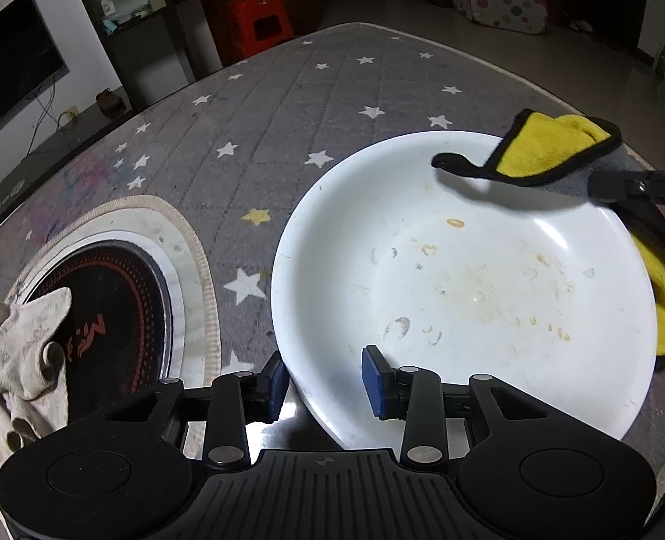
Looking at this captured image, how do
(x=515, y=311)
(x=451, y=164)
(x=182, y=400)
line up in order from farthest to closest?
(x=451, y=164) > (x=515, y=311) > (x=182, y=400)

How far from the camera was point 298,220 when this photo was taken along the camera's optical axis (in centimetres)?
17.8

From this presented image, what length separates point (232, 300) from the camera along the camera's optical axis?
21.3cm

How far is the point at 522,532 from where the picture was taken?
0.035m

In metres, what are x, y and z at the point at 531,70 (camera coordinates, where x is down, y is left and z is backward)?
(-1.304, -1.303, -1.639)

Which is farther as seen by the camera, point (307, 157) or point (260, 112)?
point (260, 112)

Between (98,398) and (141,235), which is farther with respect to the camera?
(141,235)

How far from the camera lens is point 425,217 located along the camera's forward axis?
0.205 metres

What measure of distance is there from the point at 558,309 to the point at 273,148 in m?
0.264

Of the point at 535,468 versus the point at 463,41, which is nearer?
the point at 535,468

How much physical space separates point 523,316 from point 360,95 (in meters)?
0.283

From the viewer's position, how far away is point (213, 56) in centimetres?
175.2

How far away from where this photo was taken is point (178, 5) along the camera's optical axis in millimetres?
1337

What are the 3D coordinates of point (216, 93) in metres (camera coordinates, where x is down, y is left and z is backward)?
(-0.238, 0.154, -0.391)

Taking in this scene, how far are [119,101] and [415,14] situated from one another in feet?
8.482

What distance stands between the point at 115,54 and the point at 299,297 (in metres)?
1.908

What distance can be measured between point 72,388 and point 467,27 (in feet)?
10.469

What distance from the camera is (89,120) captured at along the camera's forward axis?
1.369m

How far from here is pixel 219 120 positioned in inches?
13.52

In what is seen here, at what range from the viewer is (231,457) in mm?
60

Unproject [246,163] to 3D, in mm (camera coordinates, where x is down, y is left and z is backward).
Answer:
(-96, 77, -288)

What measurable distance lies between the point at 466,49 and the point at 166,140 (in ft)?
7.624

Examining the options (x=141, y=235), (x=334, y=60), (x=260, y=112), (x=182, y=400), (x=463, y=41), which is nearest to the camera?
(x=182, y=400)
